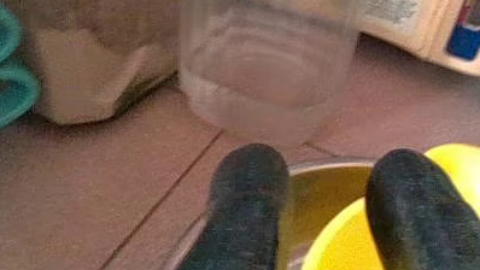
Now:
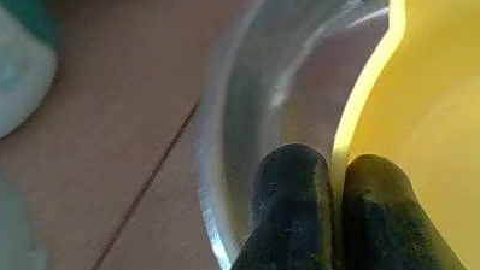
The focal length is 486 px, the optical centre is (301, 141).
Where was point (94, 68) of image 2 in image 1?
[8, 214]
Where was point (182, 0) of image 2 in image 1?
[117, 153]
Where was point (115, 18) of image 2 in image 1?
[44, 163]
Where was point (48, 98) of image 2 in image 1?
out of view
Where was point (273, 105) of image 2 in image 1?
out of view
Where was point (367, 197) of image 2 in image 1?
on the gripper
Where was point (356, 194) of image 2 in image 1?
on the gripper
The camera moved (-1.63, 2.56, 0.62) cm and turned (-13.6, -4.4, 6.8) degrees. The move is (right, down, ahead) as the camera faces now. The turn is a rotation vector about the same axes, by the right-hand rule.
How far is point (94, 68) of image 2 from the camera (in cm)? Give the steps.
In image 1: (8, 214)
Lens distortion: small
Corrected for the turn = (8, 214) rotated by (13.6, 4.4, -6.8) degrees = (64, 128)
Parallax in y = 128 - 68 = 60 px
Pixels from centre = 128 - 141 = -13 px
Depth = (focal length * move down - pixels from centre * move ahead) / parallax = (486 * 2.56 - (-13) * 0.62) / 60 = (1244.16 - (-8.06)) / 60 = 1252.22 / 60 = 20.9 cm
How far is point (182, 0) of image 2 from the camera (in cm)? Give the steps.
In image 1: (117, 153)
Lens distortion: small
Corrected for the turn = (117, 153) rotated by (13.6, 4.4, -6.8) degrees = (152, 57)
Parallax in y = 57 - 0 = 57 px
Pixels from centre = 57 - 141 = -84 px
Depth = (focal length * move down - pixels from centre * move ahead) / parallax = (486 * 2.56 - (-84) * 0.62) / 57 = (1244.16 - (-52.08)) / 57 = 1296.24 / 57 = 22.7 cm
